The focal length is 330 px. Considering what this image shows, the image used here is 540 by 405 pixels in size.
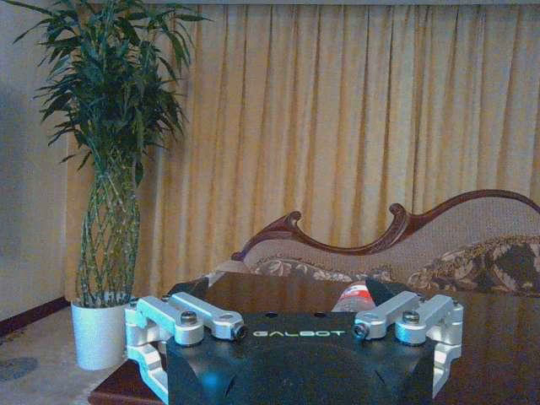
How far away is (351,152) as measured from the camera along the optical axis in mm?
2363

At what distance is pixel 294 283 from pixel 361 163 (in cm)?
186.5

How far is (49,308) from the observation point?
2468mm

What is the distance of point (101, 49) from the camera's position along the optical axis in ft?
5.67

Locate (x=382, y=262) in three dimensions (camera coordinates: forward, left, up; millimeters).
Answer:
(1771, -589, -300)

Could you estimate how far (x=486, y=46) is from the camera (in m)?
2.29

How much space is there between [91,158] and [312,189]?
1.65 m

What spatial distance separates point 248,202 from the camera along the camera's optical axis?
2475mm

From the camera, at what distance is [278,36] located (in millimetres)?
2410

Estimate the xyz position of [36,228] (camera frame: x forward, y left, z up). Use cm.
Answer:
(233.2, 166.8, -15.3)

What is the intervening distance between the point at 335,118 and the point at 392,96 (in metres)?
0.42

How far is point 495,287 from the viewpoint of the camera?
1489 millimetres

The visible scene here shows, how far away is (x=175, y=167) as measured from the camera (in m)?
2.51

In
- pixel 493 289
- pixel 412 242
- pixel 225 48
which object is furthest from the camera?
pixel 225 48

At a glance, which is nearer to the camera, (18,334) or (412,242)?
(412,242)

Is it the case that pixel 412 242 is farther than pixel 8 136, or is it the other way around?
pixel 8 136

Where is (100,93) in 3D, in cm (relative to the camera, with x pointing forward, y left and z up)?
(168.1, 87.4, 57.8)

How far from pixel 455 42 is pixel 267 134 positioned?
4.785 feet

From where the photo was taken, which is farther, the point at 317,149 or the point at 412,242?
the point at 317,149

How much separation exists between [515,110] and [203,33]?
2.29 metres

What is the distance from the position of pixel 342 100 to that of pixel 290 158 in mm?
546

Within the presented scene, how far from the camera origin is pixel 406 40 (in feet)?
7.49

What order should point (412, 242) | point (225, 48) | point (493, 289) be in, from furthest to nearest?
1. point (225, 48)
2. point (412, 242)
3. point (493, 289)
